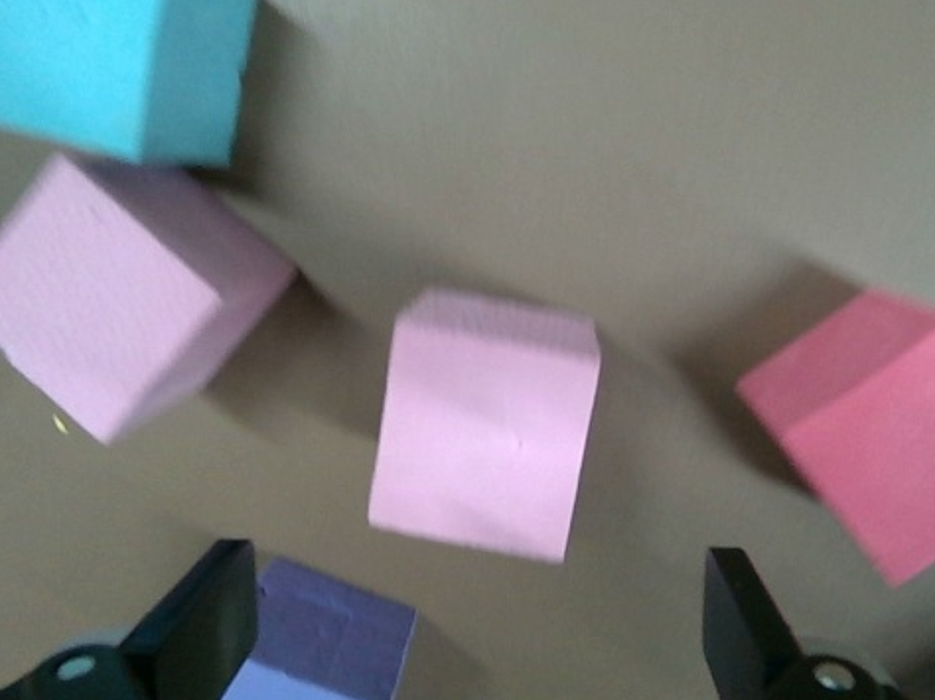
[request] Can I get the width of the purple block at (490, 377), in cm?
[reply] about 5.9 cm
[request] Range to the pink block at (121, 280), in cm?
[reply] about 21.6 cm
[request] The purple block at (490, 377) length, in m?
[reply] about 0.083 m
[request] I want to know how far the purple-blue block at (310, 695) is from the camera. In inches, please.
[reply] about 9.4 in
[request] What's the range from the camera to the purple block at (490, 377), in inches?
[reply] about 8.7 in
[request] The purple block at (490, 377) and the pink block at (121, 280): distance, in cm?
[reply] about 10.9 cm
